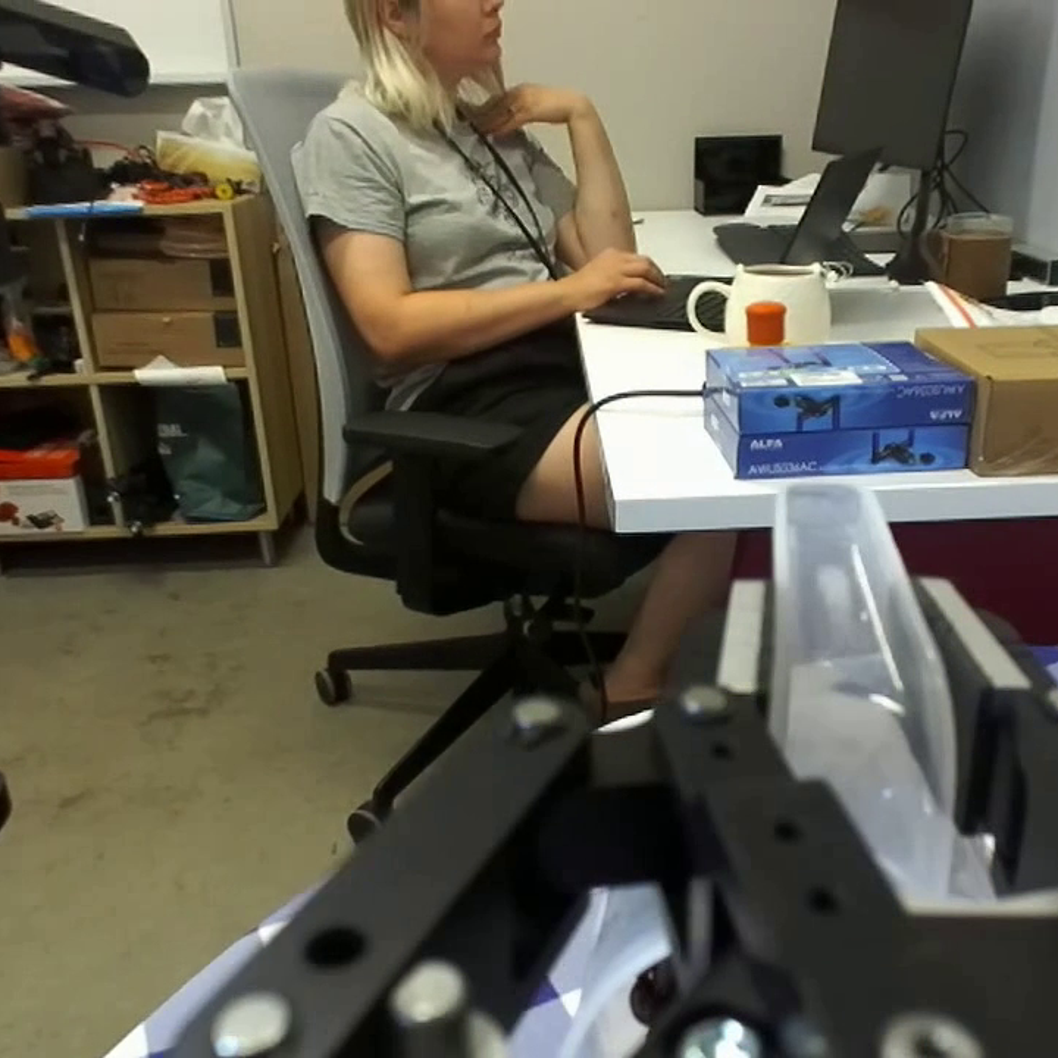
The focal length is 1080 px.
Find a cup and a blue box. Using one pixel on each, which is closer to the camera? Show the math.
Cup: pixel (976, 237), depth: about 137.2 cm
Blue box: pixel (800, 387), depth: about 82.0 cm
Compare the depths: 82.0 < 137.2
Closer to the camera: blue box
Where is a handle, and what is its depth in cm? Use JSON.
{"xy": [695, 310], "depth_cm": 115.9}
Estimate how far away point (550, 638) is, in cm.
167.7
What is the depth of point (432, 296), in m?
1.271
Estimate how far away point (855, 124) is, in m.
1.831
